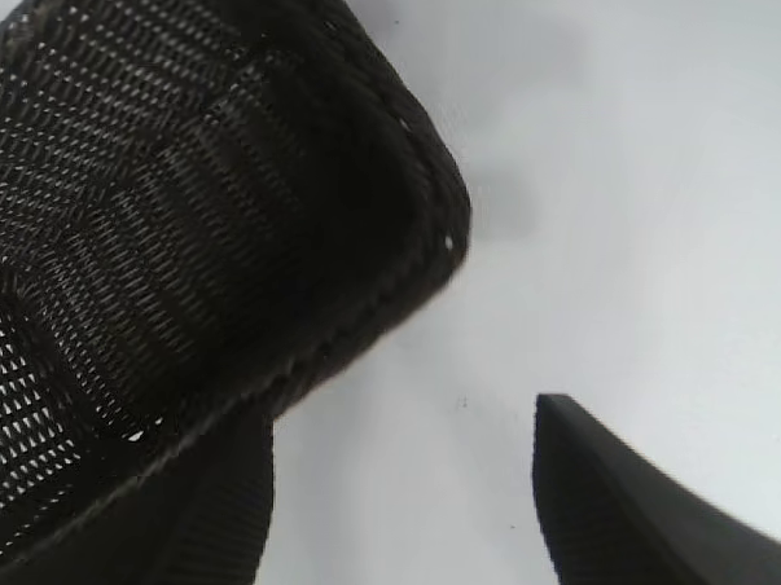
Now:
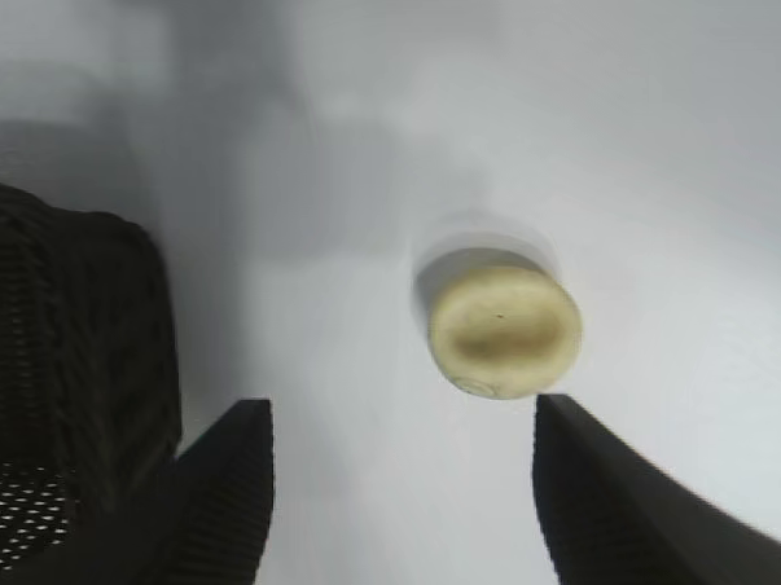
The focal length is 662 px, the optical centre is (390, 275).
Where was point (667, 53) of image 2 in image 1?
out of view
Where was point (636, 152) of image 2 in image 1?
out of view
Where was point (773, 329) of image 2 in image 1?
out of view
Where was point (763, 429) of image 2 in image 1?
out of view
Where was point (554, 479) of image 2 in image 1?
on the gripper
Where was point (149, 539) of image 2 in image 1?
on the gripper
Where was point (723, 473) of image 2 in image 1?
out of view
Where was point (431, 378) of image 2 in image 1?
out of view
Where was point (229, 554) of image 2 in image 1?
on the gripper
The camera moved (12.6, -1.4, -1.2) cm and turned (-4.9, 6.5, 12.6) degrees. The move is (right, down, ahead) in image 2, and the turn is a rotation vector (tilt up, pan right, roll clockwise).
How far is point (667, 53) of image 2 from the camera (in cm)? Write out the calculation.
Match in image 1: out of view, so can't triangulate
Depth by eye ≈ 26.5 cm
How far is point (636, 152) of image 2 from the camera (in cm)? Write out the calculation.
Match in image 1: out of view, so can't triangulate
Depth by eye ≈ 27.1 cm
